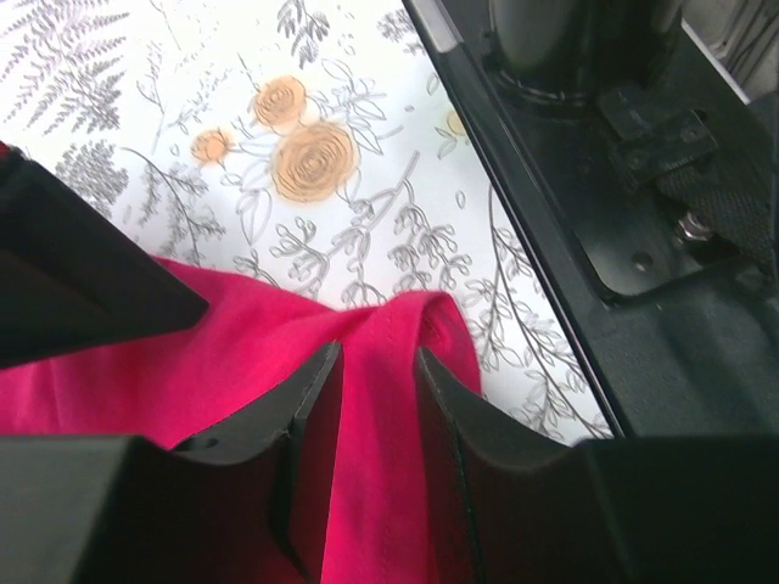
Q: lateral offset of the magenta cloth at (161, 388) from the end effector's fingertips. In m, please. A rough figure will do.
0.08 m left

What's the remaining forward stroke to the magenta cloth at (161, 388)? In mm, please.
8 mm

